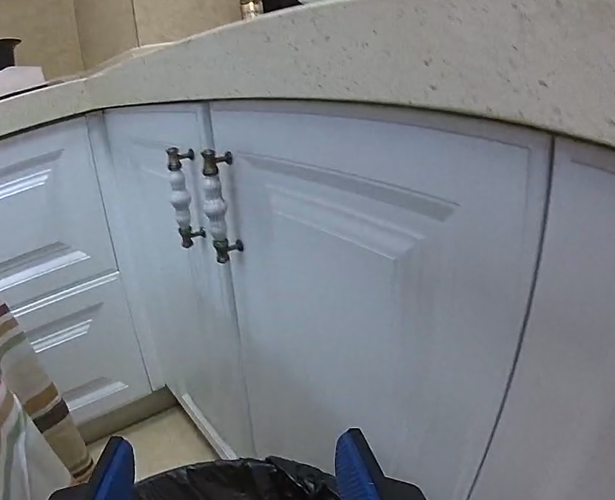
Compared with the spot at (x=5, y=79), is the round black-lined trash bin at pixel (x=302, y=480) closer to the camera?
A) Yes B) No
A
Compared with the spot at (x=171, y=171), is the spot at (x=141, y=130) closer to the camera?
A) Yes B) No
B
Compared with the spot at (x=35, y=398), is the spot at (x=99, y=352) closer to the camera?
A) No B) Yes
A
How far does the spot at (x=533, y=238) lie from the point of view of this shot?
A) 0.31m B) 0.21m C) 0.44m D) 0.64m
B
Tell me how far into the scene the spot at (x=583, y=355) sits, measured from the camera.
A) 0.06m B) 0.11m C) 0.20m D) 0.03m
C
